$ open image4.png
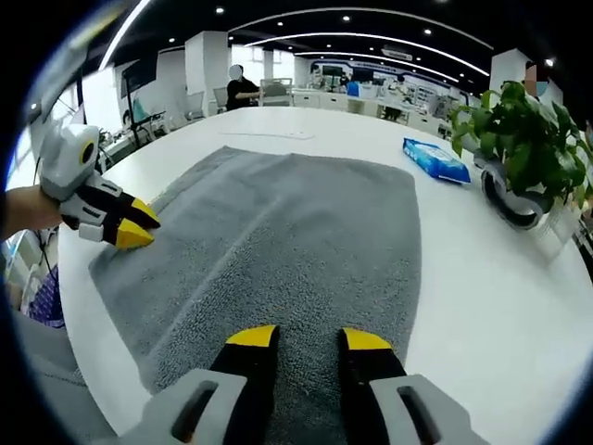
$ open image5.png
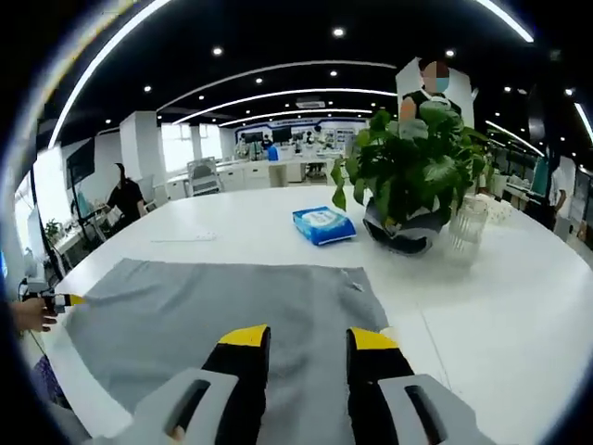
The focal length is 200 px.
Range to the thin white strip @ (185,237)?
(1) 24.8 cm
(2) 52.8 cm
(2) 52.8 cm
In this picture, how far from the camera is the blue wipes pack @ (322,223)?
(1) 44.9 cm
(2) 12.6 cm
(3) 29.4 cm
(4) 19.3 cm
(1) 44.9 cm
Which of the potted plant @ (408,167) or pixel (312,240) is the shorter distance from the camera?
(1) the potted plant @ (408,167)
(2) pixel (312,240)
(1) the potted plant @ (408,167)
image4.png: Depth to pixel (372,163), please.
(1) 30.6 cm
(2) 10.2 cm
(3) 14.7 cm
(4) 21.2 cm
(1) 30.6 cm
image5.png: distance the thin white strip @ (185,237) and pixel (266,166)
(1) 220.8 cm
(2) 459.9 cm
(1) 220.8 cm
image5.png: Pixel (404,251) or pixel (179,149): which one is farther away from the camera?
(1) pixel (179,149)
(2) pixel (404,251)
(1) pixel (179,149)
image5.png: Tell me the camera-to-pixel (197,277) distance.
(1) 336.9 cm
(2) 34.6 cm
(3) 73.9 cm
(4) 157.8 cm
(2) 34.6 cm
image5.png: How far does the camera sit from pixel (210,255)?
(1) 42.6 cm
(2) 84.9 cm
(1) 42.6 cm
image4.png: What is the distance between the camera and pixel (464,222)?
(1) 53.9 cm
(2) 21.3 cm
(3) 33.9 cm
(2) 21.3 cm
